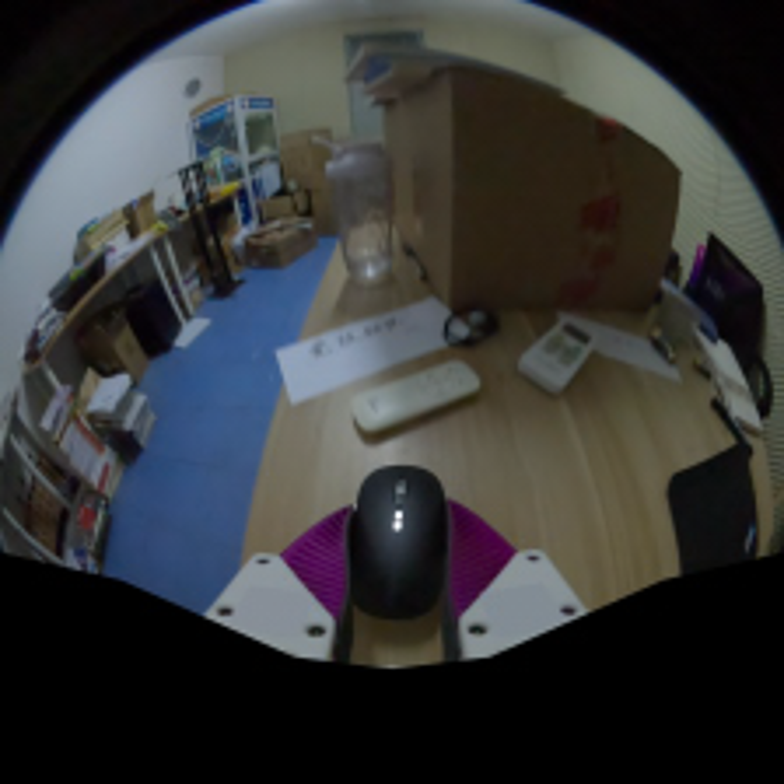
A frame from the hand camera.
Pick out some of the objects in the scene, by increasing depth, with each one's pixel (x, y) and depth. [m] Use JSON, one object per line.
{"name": "white remote control", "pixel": [390, 404], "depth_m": 0.265}
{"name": "white air conditioner remote", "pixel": [554, 358], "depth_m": 0.287}
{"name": "clear plastic bottle", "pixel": [358, 176], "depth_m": 0.312}
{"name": "white paper strip", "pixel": [617, 344], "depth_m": 0.329}
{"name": "white paper strip", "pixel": [365, 348], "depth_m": 0.338}
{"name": "large cardboard box", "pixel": [278, 246], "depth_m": 2.078}
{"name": "large cardboard box", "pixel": [306, 162], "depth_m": 2.204}
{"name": "large cardboard box", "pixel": [271, 208], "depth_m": 2.360}

